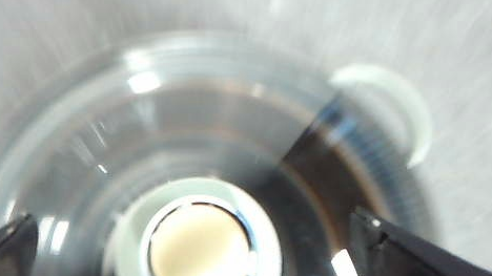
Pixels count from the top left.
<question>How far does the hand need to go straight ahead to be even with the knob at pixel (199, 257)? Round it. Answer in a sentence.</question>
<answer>To be level with the knob at pixel (199, 257), the gripper must still advance 4cm.</answer>
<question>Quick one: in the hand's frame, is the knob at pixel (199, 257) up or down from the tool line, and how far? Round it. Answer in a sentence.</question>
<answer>In the gripper's own frame, the vertical correction needed to align with the knob at pixel (199, 257) is 4cm down.</answer>
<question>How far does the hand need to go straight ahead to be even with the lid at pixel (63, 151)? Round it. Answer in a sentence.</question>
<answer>To be level with the lid at pixel (63, 151), the gripper must still advance 13cm.</answer>
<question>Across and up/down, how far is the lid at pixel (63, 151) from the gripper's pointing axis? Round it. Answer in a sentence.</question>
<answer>The alignment correction needed for the lid at pixel (63, 151) in gripper coordinates is 7cm to the left and 3cm down.</answer>
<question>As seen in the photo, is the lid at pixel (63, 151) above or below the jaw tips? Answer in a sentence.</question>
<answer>The lid at pixel (63, 151) appears above the jaw tips in the photo.</answer>
